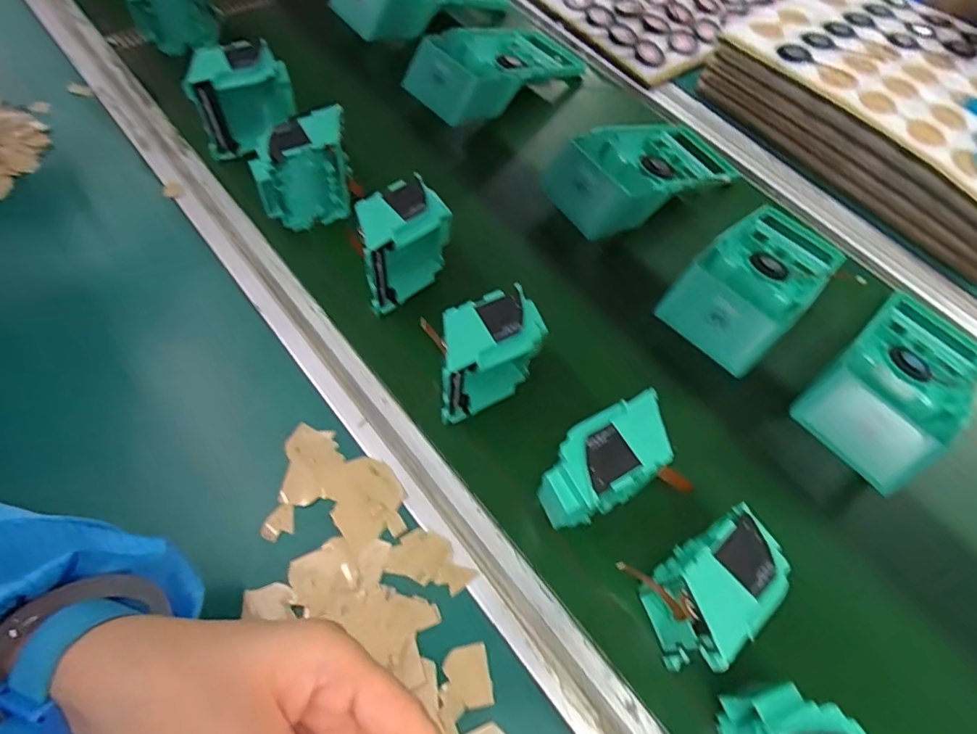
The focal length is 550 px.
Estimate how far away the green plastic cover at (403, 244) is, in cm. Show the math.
Edges: (393, 182), (393, 310)
True span ≈ 9.5 cm
Span in pixels = 310 - 182 = 128 px
Depth = focal length × true span / span in pixels = 550 × 9.5 / 128 = 40.8 cm
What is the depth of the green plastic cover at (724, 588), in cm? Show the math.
Edges: (660, 647), (781, 548)
True span ≈ 8.5 cm
Span in pixels = √((781 - 660)² + (647 - 548)²) = 156 px
Depth = focal length × true span / span in pixels = 550 × 8.5 / 156 = 30.0 cm
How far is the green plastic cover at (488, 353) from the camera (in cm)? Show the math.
Edges: (517, 283), (444, 423)
True span ≈ 10.5 cm
Span in pixels = √((517 - 444)² + (423 - 283)²) = 158 px
Depth = focal length × true span / span in pixels = 550 × 10.5 / 158 = 36.6 cm
